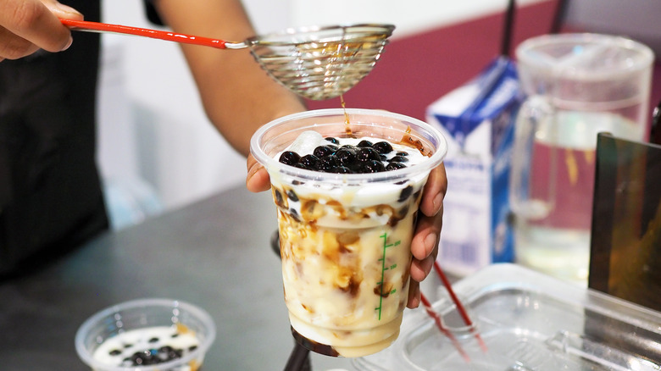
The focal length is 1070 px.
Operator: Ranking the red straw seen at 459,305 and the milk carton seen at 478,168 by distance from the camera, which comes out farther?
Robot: milk carton
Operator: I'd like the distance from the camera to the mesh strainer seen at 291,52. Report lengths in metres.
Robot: 0.637
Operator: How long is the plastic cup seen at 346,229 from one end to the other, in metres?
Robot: 0.133
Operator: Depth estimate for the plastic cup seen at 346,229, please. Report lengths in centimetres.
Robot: 56.6
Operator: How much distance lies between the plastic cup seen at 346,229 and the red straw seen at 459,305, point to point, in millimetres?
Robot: 138
